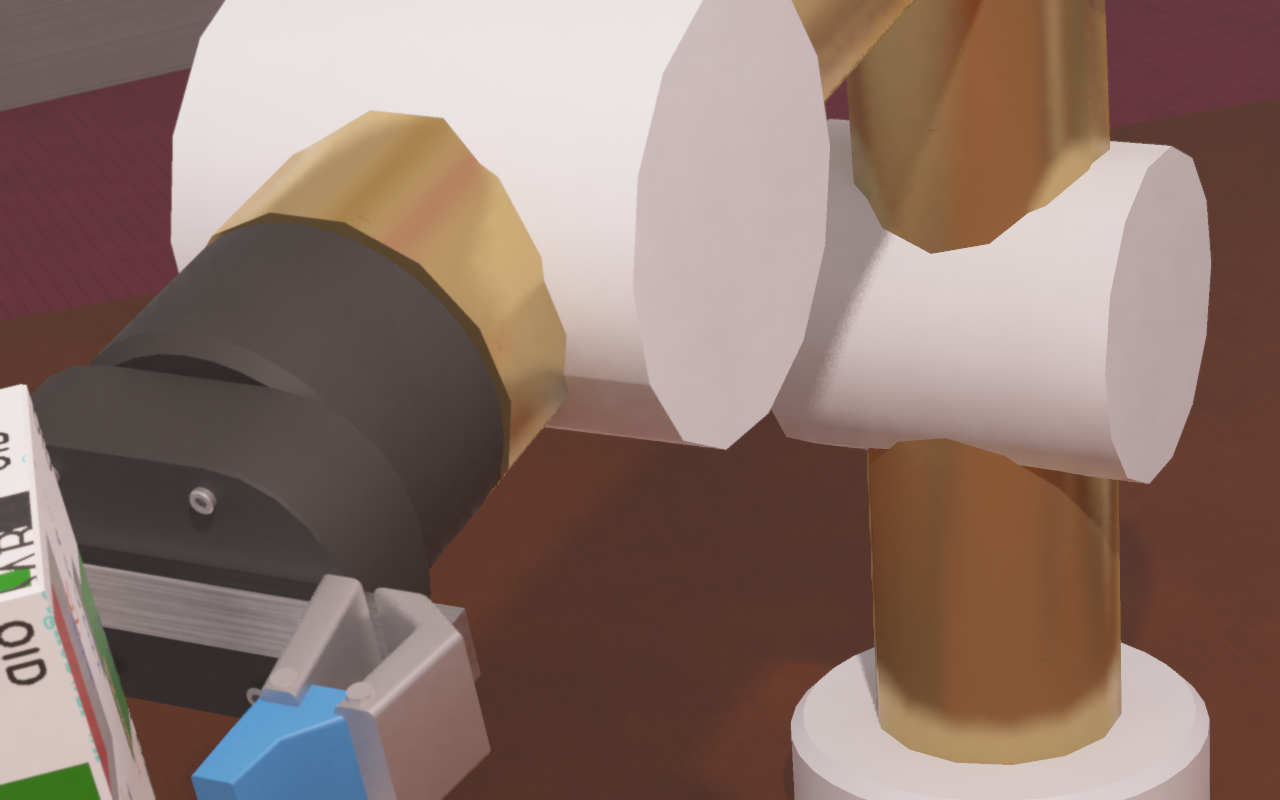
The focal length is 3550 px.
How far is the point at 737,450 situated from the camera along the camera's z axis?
138.6 centimetres

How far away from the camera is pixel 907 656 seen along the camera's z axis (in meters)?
1.05

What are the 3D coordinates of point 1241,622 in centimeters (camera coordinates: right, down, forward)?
(20.6, 7.6, 121.4)

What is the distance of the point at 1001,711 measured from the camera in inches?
41.17

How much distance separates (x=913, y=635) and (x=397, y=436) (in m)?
0.42

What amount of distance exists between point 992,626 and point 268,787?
0.48 metres

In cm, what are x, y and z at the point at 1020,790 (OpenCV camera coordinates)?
(11.1, 11.4, 103.7)

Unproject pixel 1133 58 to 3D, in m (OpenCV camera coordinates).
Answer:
(0.587, -0.406, 4.219)

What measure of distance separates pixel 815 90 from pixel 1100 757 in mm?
359

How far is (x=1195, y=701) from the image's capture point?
1084mm

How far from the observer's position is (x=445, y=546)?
0.68 metres

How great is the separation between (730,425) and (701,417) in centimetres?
1.5

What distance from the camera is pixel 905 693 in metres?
1.06

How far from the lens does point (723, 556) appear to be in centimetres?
129.2

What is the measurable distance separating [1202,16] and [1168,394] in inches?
134.46

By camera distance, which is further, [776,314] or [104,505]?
[776,314]

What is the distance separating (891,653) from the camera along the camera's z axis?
41.80 inches

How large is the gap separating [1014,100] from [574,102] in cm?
30.9

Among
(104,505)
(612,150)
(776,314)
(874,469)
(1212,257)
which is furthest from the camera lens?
(1212,257)

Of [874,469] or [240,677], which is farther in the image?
[874,469]

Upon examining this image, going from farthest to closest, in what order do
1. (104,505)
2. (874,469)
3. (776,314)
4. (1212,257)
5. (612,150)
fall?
(1212,257)
(874,469)
(776,314)
(612,150)
(104,505)

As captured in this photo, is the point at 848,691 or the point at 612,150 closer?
the point at 612,150

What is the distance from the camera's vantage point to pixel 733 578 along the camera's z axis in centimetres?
127.3
